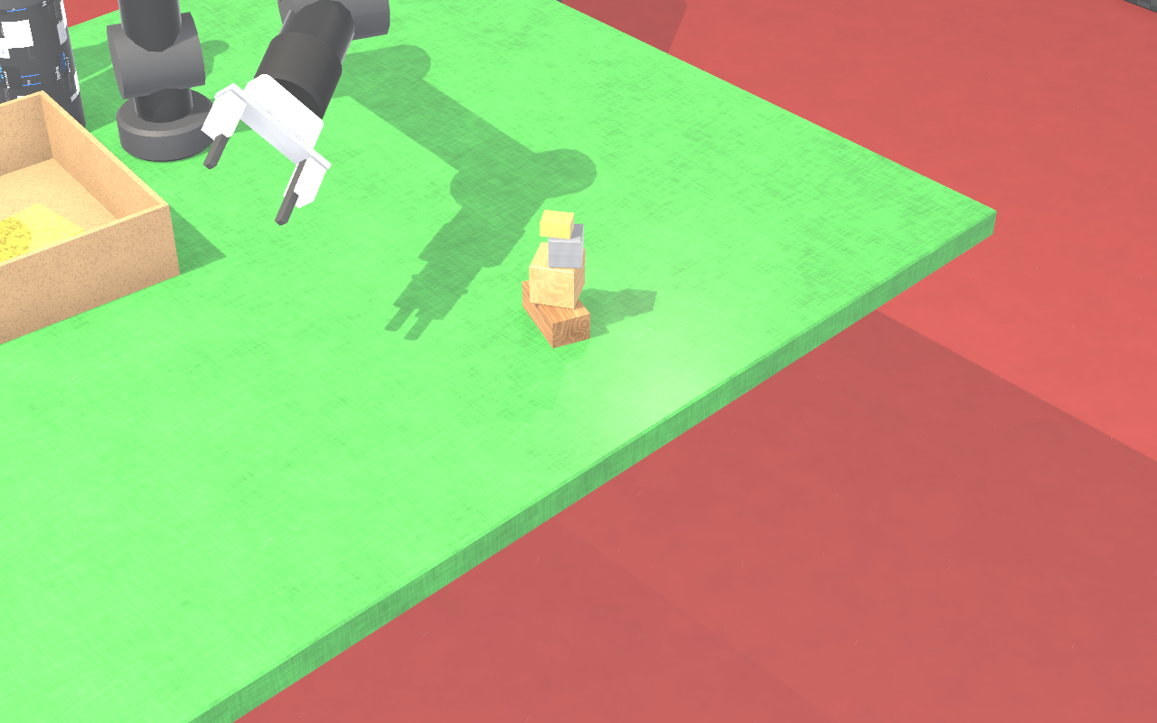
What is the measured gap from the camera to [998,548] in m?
2.483

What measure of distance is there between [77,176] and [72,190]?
0.052 feet

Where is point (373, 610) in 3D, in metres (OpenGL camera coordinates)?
(-0.149, -0.181, -1.288)

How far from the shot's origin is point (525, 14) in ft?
6.640

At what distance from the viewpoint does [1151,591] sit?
95.16 inches

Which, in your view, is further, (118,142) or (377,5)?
(118,142)

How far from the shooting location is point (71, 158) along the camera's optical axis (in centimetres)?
171.9

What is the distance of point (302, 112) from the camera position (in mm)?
1430

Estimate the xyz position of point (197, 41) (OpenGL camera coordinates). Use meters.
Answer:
(-0.369, 0.311, -1.721)

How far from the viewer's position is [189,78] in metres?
1.734

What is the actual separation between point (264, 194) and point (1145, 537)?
1.414m

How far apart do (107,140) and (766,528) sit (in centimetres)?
112.9

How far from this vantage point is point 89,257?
154.1 cm

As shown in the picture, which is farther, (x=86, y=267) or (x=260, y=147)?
(x=260, y=147)

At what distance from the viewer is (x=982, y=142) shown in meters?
3.361

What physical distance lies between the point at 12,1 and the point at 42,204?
19.4 cm
